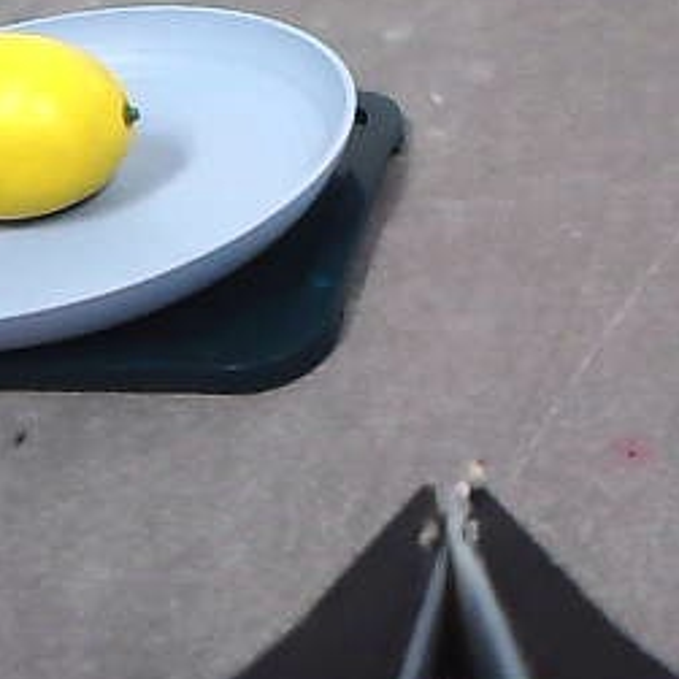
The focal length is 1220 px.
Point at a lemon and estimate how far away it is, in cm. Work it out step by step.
Location: (6, 125)
Endpoints: (5, 33), (5, 217)
Size in the image = 217 − 33 = 184 px
Real size ≈ 5.6 cm
Depth = focal length × real size / size in the image = 1220 × 5.6 / 184 = 37.1 cm
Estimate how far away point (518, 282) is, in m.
0.361
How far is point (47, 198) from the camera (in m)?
0.375
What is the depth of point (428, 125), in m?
0.446
